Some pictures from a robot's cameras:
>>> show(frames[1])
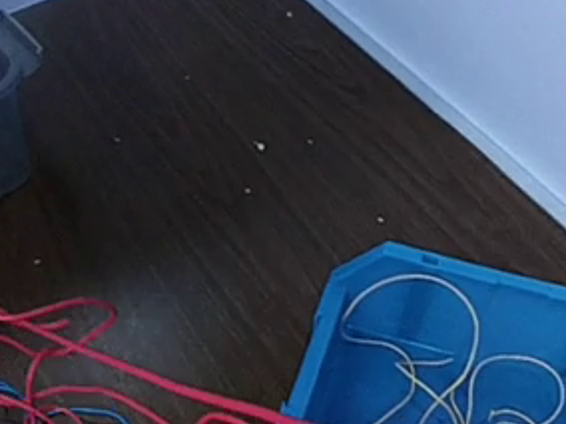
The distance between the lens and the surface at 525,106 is 61.0 cm.
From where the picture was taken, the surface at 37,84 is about 69.9 cm away.
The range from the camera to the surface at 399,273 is 45.8 cm.
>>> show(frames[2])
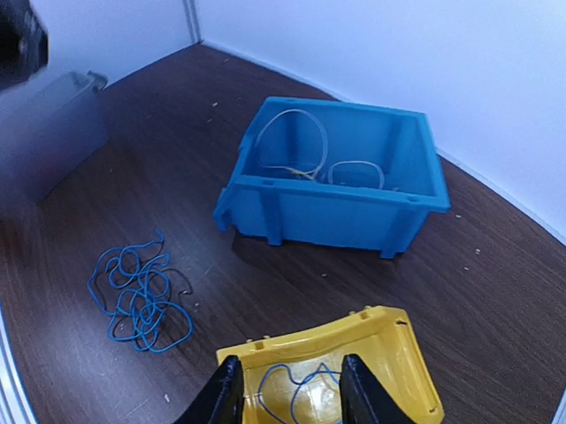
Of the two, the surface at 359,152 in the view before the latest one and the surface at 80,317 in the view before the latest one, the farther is the surface at 359,152 in the view before the latest one.
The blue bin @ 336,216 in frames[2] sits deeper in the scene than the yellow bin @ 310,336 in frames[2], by 8.3 cm.
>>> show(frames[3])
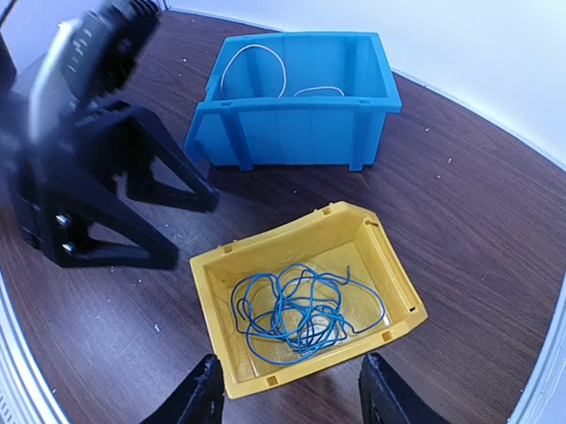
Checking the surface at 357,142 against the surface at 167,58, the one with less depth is the surface at 357,142.
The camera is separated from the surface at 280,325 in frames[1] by 53.6 cm.
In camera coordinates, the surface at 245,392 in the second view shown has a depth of 25.5 cm.
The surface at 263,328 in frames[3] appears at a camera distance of 27.6 cm.
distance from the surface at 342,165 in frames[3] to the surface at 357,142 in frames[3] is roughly 5.5 cm
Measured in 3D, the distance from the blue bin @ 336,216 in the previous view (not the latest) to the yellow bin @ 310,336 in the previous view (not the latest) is 12.8 cm.
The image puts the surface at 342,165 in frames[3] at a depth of 36.8 cm.
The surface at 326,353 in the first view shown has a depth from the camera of 46.8 cm.
